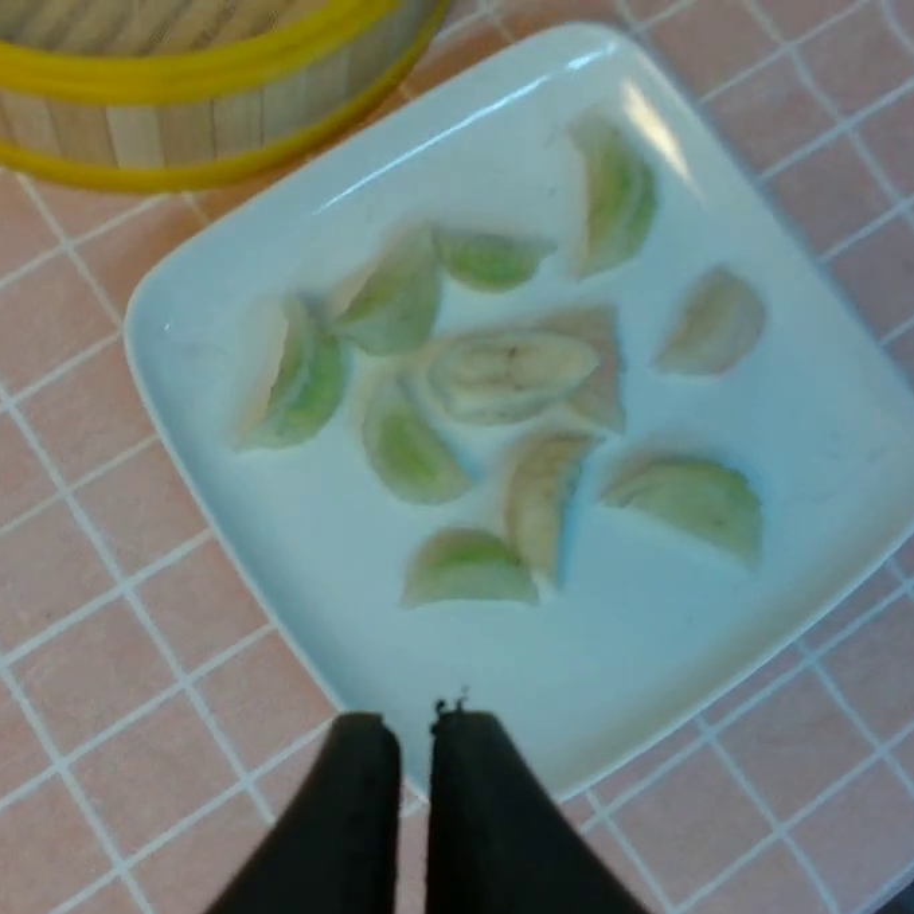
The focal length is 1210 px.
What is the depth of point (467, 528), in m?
0.429
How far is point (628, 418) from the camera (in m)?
0.447
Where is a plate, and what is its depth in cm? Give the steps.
Position in the image: (597, 667)
Endpoints: (335, 148), (724, 689)
Size in pixels = √((724 - 335)² + (689 - 148)²) = 666 px
Real size ≈ 23.7 cm
Depth = focal length × real size / size in pixels = 1210 × 23.7 / 666 = 43.1 cm
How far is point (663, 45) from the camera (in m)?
0.494
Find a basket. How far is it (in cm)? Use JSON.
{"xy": [125, 96], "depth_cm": 39.1}
